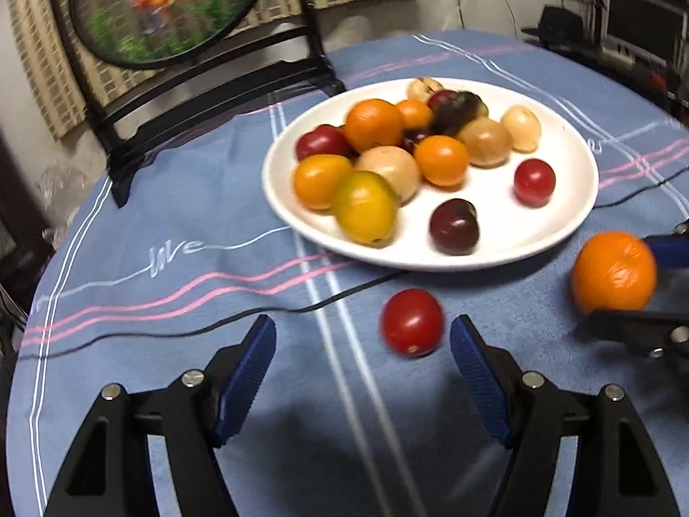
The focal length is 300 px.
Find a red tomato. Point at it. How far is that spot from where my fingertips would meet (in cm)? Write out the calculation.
Where the fingertips would meet: at (360, 318), depth ≈ 13.1 cm
Red tomato: at (412, 322), depth ≈ 12.8 cm
Forward = object depth − fingertip depth = 12.8 − 13.1 = -0.3 cm
Right of the fingertips ≈ 2.3 cm
Down from the fingertips ≈ 0.2 cm
Straight-line distance = √(forward² + right² + down²) = √((-0.3)² + 2.3² + 0.2²) = 2.3 cm
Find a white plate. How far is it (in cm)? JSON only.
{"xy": [569, 217], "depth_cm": 14.4}
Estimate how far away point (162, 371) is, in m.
0.143
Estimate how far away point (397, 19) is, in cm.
88.3
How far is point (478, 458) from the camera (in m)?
0.099
